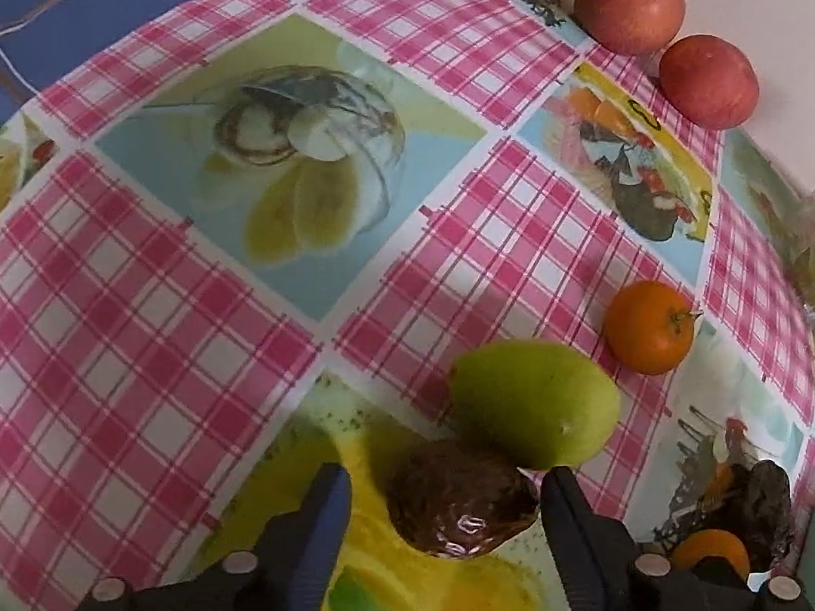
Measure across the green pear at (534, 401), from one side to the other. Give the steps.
Actual size ≈ 3.6 cm
Edge pixels: (534, 339), (534, 468)
Size in the image = 468 - 339 = 129 px
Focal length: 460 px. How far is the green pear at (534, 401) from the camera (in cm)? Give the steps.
Depth = focal length × actual size / size in the image = 460 × 3.6 / 129 = 12.8 cm
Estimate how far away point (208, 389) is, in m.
0.118
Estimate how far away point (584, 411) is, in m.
0.123
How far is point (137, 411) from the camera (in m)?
0.108
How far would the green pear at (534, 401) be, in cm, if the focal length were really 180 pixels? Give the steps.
Depth = focal length × actual size / size in the image = 180 × 3.6 / 129 = 5.0 cm
